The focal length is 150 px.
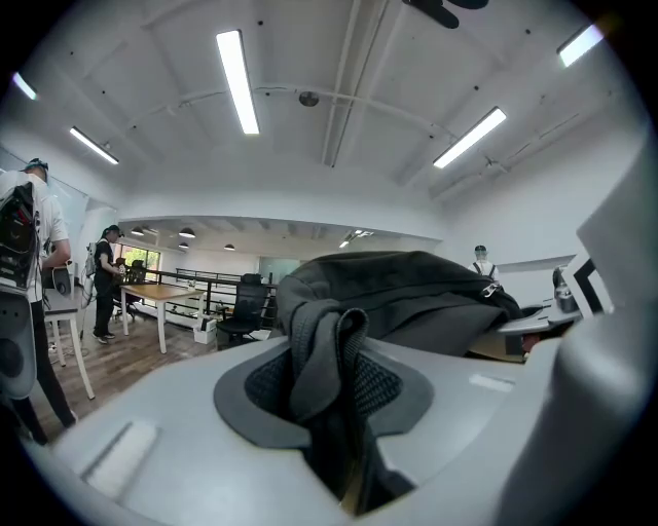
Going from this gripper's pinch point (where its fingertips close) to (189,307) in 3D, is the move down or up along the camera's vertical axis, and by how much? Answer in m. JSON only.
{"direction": "down", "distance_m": 0.867}

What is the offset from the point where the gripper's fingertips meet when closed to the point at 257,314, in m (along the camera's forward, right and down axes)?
(2.012, -1.012, 0.753)

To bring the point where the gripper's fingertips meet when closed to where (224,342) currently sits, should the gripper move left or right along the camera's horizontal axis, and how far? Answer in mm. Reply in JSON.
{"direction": "left", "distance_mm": 1636}

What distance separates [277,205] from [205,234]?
4.161m

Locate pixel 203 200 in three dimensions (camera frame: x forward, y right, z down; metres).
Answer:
(2.544, -2.474, -1.217)

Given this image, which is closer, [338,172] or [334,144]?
[334,144]

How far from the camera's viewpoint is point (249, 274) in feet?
7.959

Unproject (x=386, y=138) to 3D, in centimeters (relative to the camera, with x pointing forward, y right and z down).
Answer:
(222.6, 108.1, -218.7)

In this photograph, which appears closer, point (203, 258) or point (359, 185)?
point (359, 185)

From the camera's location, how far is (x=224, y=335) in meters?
2.122

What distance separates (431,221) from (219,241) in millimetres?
6653

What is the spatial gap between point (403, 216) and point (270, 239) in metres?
4.290

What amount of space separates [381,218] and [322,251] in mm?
2879

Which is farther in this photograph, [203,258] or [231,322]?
[203,258]

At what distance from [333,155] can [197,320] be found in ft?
12.708

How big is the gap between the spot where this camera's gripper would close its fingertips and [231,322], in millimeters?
2510

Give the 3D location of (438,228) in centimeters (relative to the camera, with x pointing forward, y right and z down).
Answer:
(326.7, 277.6, -79.1)

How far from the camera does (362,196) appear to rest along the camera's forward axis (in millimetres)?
3065

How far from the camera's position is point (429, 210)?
3.296 meters

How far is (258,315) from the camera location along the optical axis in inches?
83.48

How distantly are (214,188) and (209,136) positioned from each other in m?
1.122

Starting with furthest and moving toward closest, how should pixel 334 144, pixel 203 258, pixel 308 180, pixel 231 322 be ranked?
pixel 203 258 > pixel 308 180 > pixel 334 144 > pixel 231 322

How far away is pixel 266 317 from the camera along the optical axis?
2.584 metres

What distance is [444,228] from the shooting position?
3304mm

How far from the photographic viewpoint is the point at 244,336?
7.720 feet

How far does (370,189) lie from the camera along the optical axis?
10.212ft

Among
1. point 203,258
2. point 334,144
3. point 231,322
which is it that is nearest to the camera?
point 231,322
